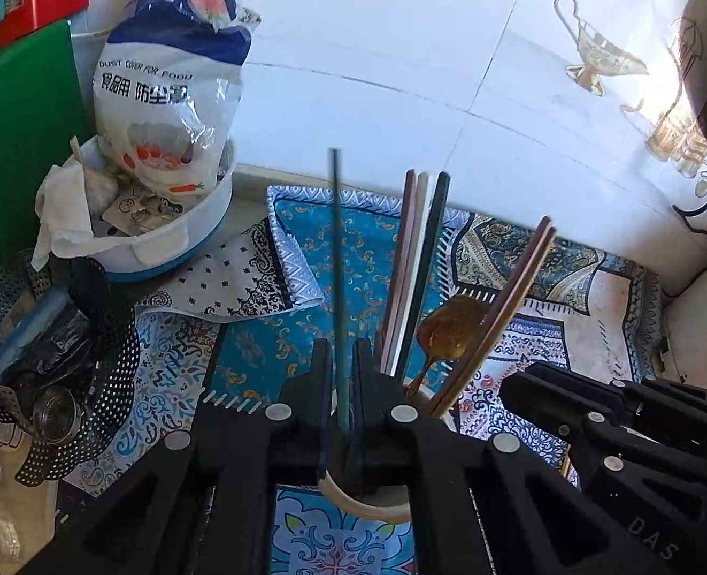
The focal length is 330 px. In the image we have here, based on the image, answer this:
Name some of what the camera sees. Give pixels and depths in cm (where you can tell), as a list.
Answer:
- thin teal chopstick [337, 264]
- white cup [371, 507]: 15.3 cm
- perforated steamer [78, 365]: 18.7 cm
- plastic bag [169, 97]: 17.0 cm

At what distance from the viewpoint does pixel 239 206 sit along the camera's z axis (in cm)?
35.2

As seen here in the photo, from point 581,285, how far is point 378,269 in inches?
12.49

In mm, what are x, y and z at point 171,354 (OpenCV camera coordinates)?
(-163, 63, 259)

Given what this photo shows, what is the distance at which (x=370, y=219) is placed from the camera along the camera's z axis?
0.374 metres

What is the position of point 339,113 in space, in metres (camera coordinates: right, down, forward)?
(-0.013, -0.168, 0.286)

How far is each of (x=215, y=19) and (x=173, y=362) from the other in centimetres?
26.5

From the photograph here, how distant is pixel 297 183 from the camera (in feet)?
1.144

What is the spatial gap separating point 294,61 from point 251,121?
0.084m

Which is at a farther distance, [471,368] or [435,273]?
[435,273]

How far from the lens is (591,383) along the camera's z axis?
0.356ft

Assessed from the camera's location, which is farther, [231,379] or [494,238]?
[494,238]

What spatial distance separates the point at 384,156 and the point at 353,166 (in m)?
0.036

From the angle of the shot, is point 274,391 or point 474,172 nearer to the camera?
point 274,391

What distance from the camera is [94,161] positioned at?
9.39 inches

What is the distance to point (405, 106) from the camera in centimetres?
27.3

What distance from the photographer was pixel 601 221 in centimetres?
33.9

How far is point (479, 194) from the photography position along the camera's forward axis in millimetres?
345
